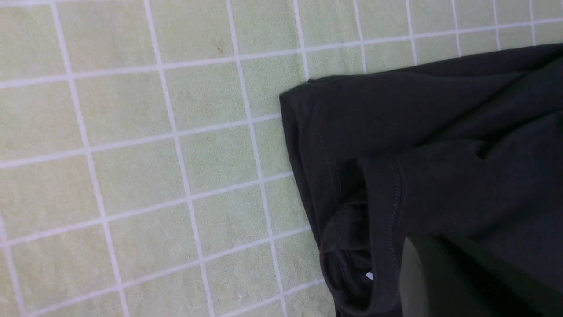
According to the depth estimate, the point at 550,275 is 31.5cm from the camera.
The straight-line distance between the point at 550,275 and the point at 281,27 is 28.2cm.
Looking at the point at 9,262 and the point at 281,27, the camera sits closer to the point at 9,262.
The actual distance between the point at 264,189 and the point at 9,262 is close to 14.5cm.
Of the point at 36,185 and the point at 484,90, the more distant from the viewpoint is the point at 484,90.
